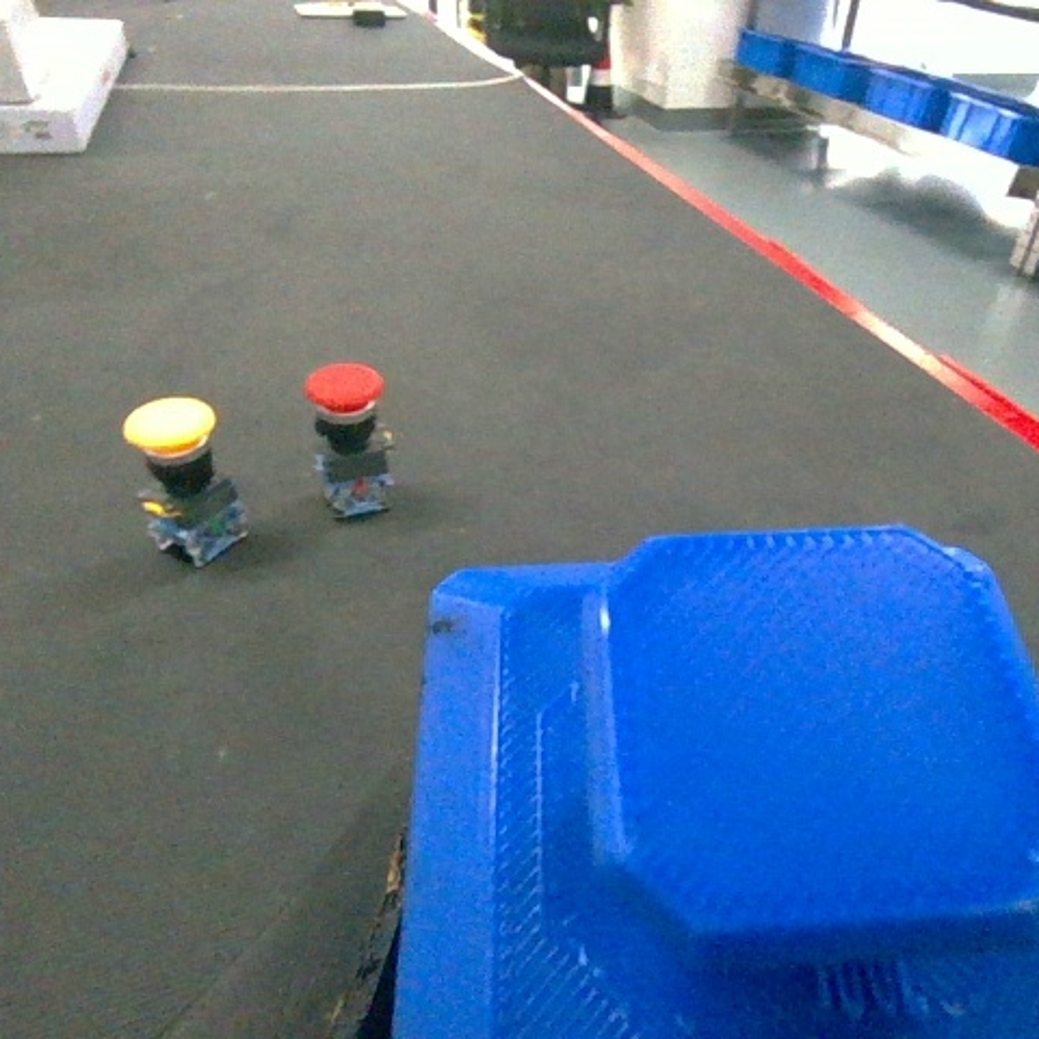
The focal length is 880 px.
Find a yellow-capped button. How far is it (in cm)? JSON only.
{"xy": [167, 427], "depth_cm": 39.9}
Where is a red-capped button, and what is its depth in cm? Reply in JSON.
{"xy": [345, 388], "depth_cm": 43.7}
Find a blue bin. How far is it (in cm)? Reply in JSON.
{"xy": [778, 780], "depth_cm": 6.2}
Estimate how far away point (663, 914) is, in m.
0.059
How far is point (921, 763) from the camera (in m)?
0.062
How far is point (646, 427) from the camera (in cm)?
58.7
